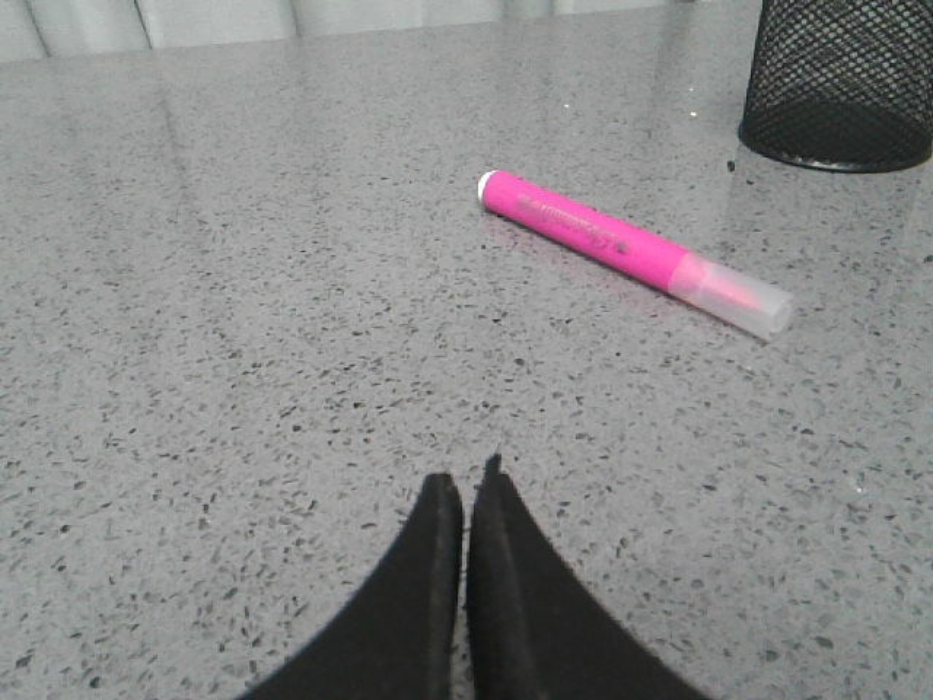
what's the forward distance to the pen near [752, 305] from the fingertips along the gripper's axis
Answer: around 11 cm
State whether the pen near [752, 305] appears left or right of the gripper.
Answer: right
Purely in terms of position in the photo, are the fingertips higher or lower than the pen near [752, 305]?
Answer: lower
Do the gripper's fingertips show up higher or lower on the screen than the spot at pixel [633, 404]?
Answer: lower
